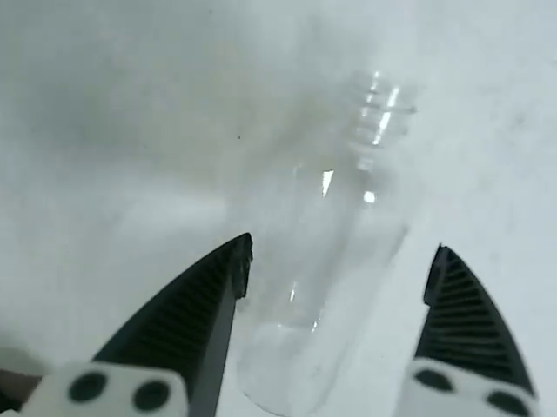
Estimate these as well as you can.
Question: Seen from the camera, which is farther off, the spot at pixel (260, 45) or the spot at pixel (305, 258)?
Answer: The spot at pixel (305, 258)

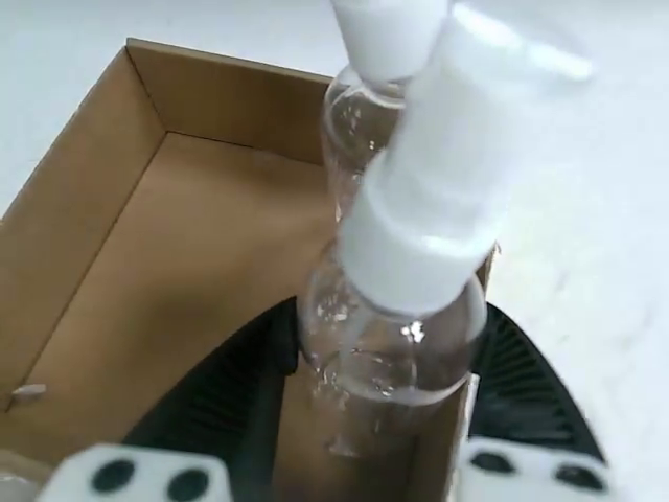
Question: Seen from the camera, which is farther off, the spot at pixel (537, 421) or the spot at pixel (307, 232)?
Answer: The spot at pixel (307, 232)

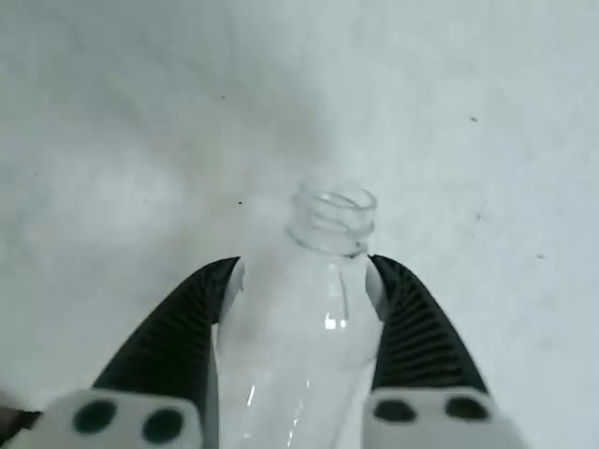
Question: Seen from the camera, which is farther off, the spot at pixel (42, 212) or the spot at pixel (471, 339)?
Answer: The spot at pixel (471, 339)

